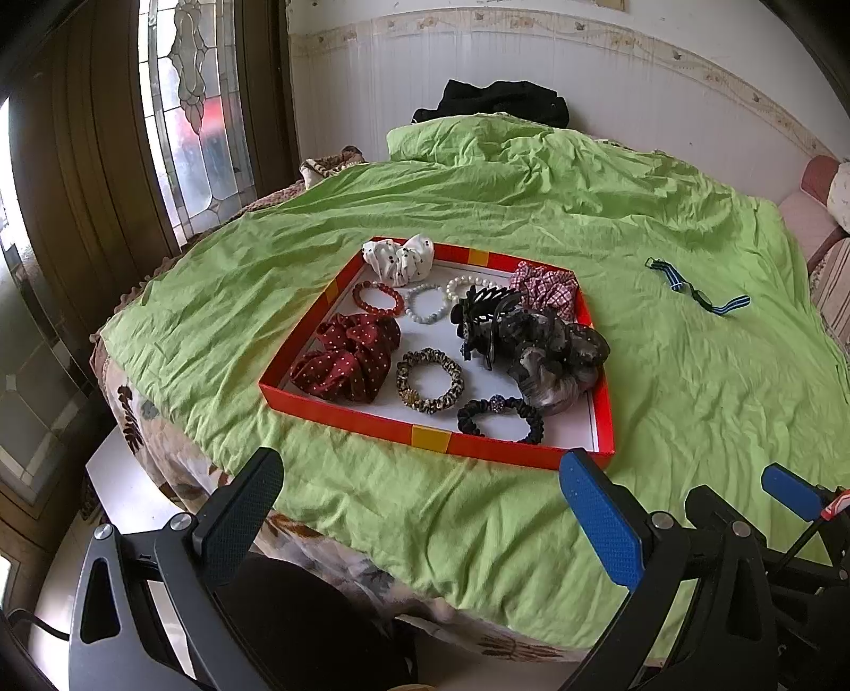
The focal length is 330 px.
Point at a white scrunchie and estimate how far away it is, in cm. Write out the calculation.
Pixel: (399, 264)
Edges: (370, 266), (433, 257)
Span in pixels = √((433 − 370)² + (266 − 257)²) = 64 px
True span ≈ 7.2 cm
Depth = focal length × true span / span in pixels = 330 × 7.2 / 64 = 37.1 cm
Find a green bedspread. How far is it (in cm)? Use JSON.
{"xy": [550, 188], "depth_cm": 58.5}
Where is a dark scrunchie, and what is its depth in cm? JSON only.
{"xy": [497, 404], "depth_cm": 23.4}
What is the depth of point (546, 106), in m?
0.622
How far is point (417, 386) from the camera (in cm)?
25.7
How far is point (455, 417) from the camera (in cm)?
23.6
